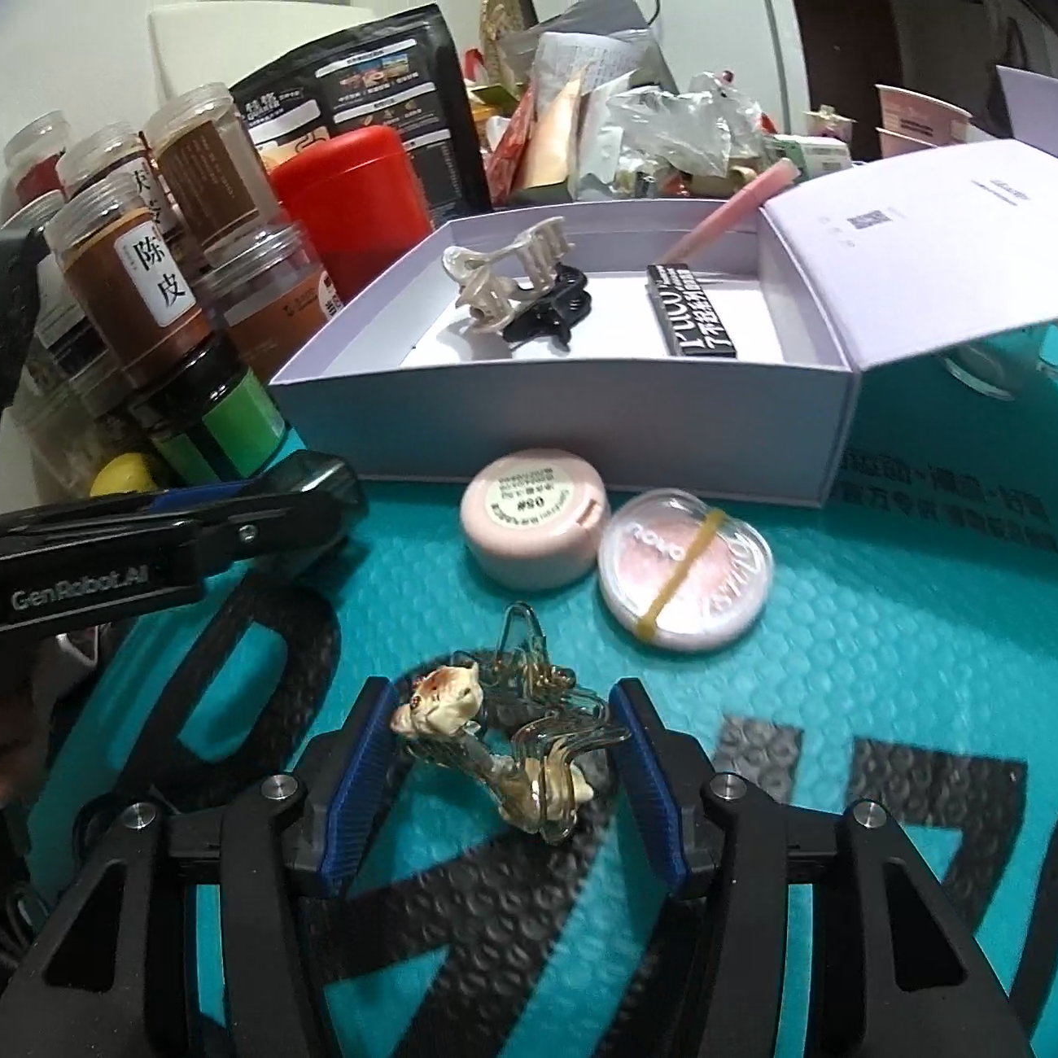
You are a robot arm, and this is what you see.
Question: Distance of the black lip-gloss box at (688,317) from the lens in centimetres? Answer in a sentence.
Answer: The distance between the lens and the black lip-gloss box at (688,317) is 21 cm.

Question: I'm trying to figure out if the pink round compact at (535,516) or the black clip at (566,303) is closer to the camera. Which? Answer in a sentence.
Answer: Of the pink round compact at (535,516) and the black clip at (566,303), the one in front from the camera's view is the pink round compact.

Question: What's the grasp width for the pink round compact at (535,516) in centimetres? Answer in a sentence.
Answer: The estimated width of the pink round compact at (535,516) is 5 cm.

